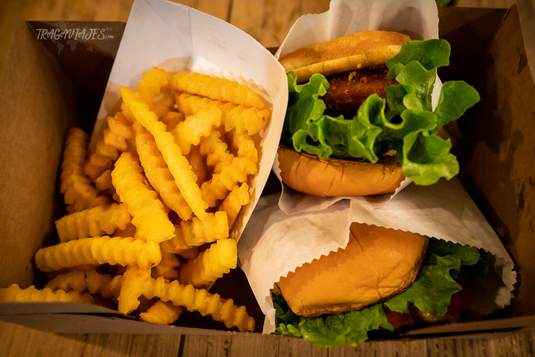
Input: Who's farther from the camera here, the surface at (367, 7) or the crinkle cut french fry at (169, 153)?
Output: the surface at (367, 7)
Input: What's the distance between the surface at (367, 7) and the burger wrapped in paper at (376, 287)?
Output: about 0.186 m
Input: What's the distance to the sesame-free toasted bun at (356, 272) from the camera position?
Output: about 0.263 m
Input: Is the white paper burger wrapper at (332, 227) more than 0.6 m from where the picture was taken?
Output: no
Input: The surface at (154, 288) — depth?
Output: about 0.262 m
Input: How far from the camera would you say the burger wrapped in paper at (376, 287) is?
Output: about 0.262 m
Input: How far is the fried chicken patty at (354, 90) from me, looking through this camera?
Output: about 0.271 m
